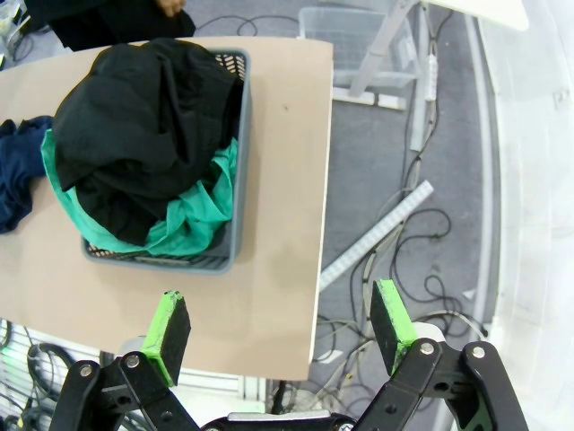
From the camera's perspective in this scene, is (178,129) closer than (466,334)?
Yes

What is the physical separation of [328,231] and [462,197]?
2.274 ft

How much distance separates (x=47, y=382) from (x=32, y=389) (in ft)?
0.29

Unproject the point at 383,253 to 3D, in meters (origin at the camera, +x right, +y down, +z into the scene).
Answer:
(0.436, 0.134, 1.436)

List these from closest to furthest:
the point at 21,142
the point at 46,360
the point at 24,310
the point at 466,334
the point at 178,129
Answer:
1. the point at 178,129
2. the point at 21,142
3. the point at 24,310
4. the point at 46,360
5. the point at 466,334

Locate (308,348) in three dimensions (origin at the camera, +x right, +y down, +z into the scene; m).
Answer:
(0.034, 0.205, 0.510)

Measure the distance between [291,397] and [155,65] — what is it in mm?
1478

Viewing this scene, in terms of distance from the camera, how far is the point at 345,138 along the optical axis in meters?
1.45

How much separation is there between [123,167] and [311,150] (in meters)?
0.30

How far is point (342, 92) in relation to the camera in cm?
143.1

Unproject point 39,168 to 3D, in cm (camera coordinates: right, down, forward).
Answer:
(-47.3, -10.6, 48.8)

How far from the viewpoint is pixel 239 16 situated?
144.8 centimetres

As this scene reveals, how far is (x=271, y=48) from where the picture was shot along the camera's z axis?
0.52 metres

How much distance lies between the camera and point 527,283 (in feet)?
3.65

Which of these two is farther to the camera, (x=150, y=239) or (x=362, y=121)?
(x=362, y=121)

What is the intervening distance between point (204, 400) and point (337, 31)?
5.054 ft

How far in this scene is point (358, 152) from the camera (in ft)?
4.76

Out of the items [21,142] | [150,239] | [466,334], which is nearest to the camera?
[150,239]

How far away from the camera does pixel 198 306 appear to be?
513 millimetres

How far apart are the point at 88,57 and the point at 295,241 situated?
0.56 m

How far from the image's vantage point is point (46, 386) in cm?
63.1

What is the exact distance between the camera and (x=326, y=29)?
134.2 cm

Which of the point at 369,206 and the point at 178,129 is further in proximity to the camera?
the point at 369,206
